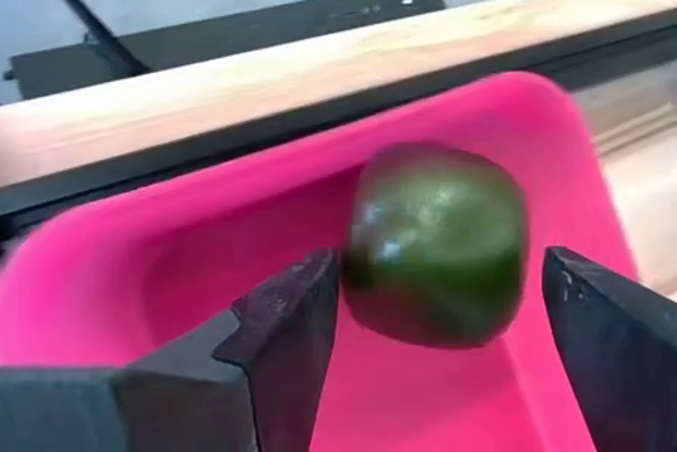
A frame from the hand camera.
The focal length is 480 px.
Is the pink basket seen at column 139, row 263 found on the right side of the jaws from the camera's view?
No.

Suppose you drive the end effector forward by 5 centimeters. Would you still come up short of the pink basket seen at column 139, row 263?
No.

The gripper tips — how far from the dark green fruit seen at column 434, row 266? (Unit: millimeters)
10 millimeters.

